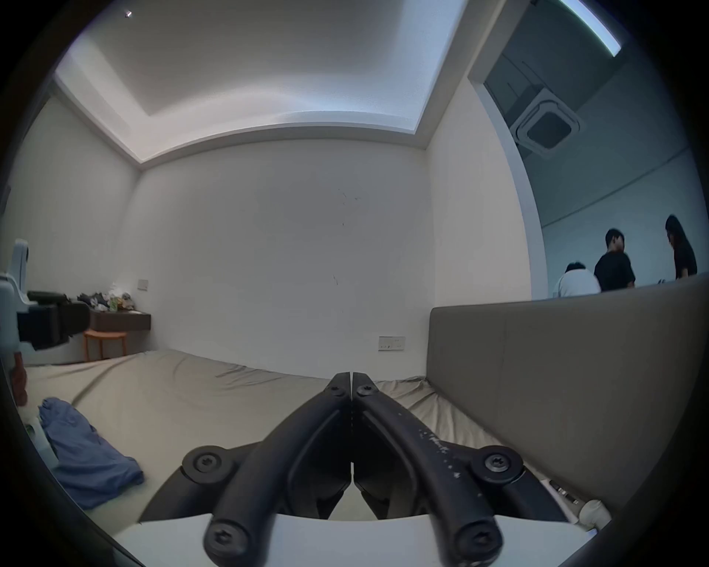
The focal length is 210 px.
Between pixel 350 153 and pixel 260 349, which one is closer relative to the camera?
pixel 260 349

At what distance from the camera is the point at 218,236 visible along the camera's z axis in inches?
52.97

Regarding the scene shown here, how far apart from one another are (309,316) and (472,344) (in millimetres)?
955

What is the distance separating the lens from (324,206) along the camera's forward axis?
141.6 centimetres

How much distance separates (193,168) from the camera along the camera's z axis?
141.0 cm

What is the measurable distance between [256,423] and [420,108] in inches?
99.48

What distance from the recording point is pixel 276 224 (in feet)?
4.532

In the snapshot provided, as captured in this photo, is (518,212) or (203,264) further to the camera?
(203,264)

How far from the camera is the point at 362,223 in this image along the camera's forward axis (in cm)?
141.4

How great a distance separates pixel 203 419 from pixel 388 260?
133.7cm

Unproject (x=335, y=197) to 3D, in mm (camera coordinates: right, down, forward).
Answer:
(-136, -625, 1430)

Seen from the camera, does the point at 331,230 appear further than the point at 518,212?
Yes

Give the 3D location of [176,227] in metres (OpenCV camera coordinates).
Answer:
(-1.537, -0.491, 1.333)

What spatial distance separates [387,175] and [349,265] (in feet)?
2.590

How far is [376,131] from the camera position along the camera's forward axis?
140.5cm

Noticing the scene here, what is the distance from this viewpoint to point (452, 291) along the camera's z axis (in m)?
1.126

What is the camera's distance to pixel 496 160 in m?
0.683

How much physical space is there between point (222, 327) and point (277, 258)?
63.7cm

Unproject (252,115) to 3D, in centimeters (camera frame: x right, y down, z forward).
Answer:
(-97.5, -160.6, 141.3)

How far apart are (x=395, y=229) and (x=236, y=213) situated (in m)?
1.193

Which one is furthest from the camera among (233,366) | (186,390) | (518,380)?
(233,366)

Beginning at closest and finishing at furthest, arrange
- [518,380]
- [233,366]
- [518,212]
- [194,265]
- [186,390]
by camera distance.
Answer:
1. [518,380]
2. [518,212]
3. [186,390]
4. [233,366]
5. [194,265]

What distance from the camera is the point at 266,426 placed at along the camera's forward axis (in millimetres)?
613
